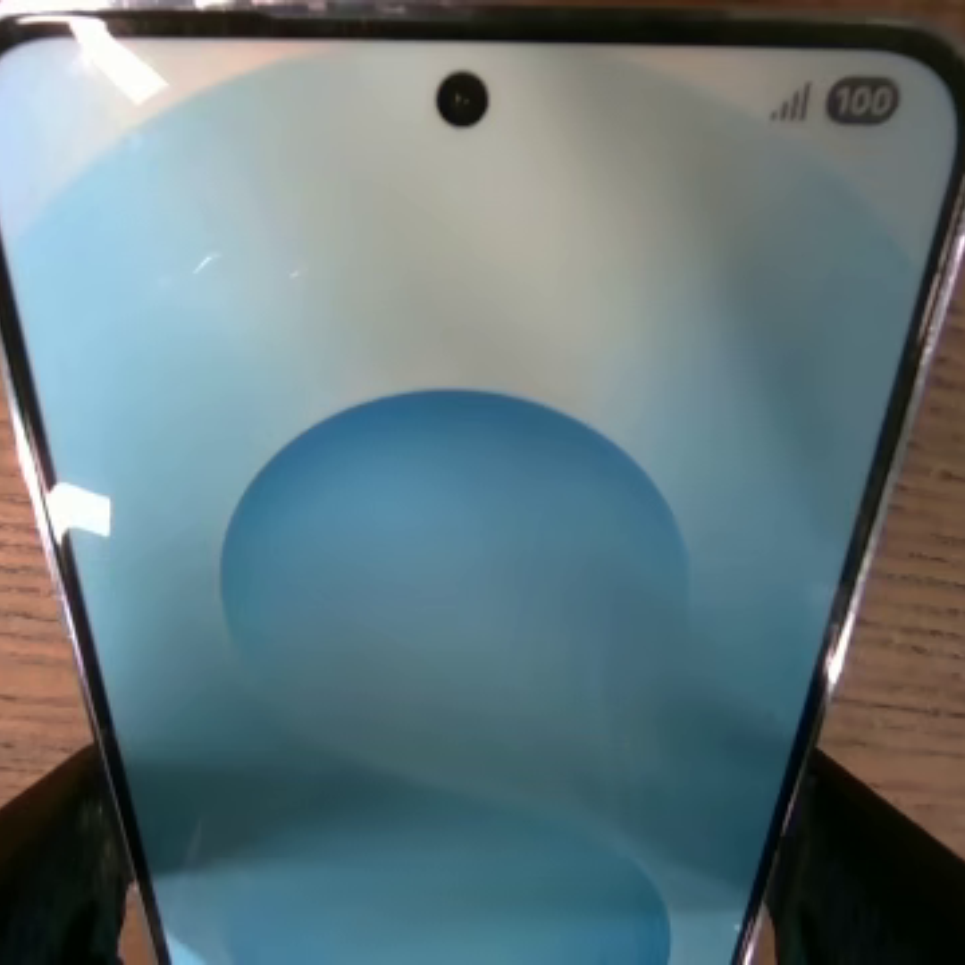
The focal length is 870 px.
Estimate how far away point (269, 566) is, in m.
0.074
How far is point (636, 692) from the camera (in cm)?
7.9
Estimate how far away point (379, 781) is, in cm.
8.4
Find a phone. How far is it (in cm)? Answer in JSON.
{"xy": [467, 280], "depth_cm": 6.3}
